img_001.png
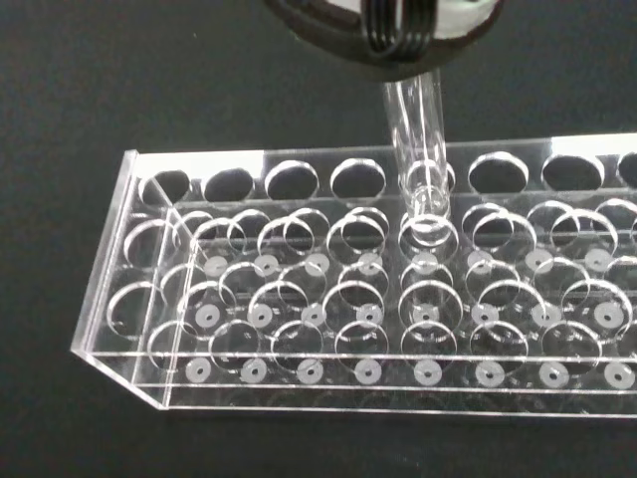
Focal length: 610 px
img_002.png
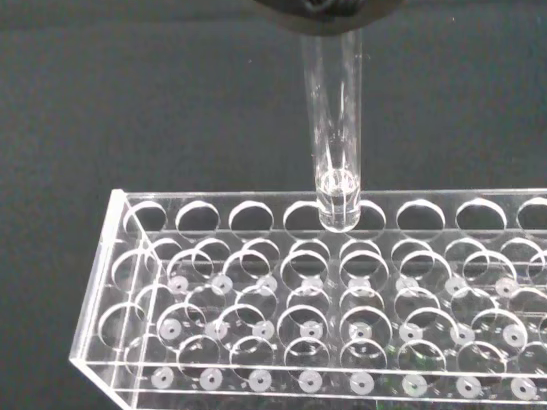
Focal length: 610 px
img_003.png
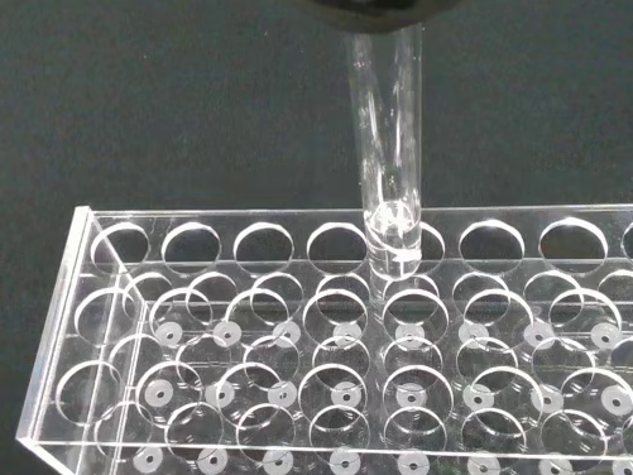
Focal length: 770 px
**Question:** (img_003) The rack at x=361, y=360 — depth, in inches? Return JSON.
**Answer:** {"value_in": 11.4}

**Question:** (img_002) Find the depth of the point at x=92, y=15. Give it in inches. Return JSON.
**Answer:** {"value_in": 18.0}

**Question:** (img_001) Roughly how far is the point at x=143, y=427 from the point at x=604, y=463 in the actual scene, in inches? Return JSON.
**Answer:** {"value_in": 7.1}

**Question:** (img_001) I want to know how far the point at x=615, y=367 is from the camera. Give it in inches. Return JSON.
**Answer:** {"value_in": 9.3}

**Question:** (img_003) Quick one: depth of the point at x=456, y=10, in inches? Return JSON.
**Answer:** {"value_in": 15.4}

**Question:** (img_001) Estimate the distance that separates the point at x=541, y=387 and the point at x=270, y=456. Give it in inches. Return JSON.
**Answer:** {"value_in": 4.3}

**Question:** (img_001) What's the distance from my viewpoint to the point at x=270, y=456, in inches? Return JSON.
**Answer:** {"value_in": 9.5}

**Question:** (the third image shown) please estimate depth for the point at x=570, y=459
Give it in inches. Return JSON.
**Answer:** {"value_in": 10.5}

